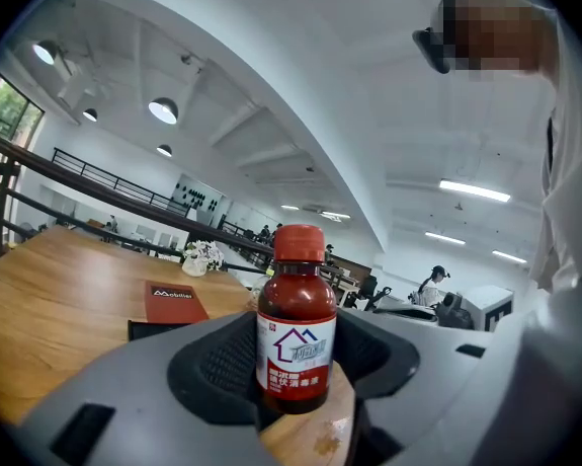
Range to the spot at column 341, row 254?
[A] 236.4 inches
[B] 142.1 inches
[A]
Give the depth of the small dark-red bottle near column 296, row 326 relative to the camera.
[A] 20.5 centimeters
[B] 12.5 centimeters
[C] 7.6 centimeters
[C]
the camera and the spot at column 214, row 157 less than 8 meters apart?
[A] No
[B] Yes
[B]
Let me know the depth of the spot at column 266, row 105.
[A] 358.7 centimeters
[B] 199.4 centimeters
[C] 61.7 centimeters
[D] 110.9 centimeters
[D]
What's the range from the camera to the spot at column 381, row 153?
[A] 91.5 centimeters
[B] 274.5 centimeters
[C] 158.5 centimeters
[B]
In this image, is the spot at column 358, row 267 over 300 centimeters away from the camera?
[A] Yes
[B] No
[A]
